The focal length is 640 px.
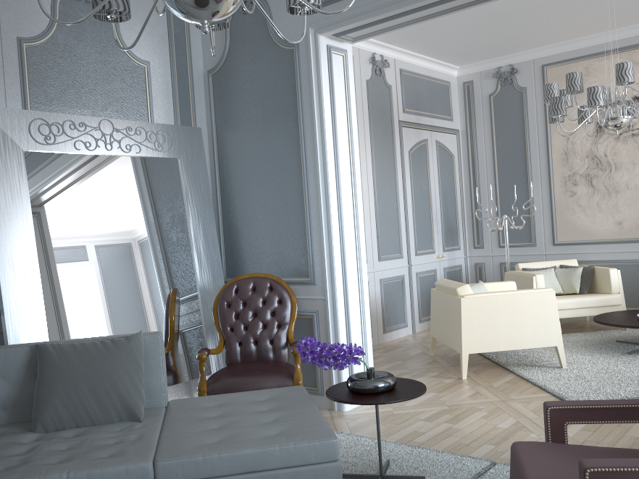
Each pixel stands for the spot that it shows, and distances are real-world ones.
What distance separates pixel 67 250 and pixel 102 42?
49.9 inches

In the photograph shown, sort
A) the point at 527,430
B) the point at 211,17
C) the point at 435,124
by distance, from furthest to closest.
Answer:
the point at 435,124 > the point at 527,430 > the point at 211,17

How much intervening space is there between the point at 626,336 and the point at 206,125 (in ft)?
12.4

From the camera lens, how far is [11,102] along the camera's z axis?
11.0ft

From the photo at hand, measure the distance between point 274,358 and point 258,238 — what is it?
804 mm

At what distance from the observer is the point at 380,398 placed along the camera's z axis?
8.15 feet

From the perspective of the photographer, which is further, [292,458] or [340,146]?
[340,146]

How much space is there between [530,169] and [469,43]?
1.48 meters

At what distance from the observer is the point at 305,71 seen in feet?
12.4

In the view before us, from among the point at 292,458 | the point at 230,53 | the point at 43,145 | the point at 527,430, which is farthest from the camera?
the point at 230,53

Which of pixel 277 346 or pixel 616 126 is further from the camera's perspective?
pixel 616 126

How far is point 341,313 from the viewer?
148 inches

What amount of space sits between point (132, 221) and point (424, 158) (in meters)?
3.61

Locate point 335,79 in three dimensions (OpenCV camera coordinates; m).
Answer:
(0.10, -0.95, 3.81)

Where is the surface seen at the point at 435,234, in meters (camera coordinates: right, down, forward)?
(1.19, -0.05, 6.63)

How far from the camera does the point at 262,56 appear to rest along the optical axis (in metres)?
3.99

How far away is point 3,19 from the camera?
3.34 metres

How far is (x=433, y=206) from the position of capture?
21.7 ft

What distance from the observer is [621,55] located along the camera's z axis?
6.03m

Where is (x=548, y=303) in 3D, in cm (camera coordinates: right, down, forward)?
(156, 44, 436)

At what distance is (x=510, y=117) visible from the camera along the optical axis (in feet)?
22.2

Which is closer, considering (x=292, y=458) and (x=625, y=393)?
(x=292, y=458)

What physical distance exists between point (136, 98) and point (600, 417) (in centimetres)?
312
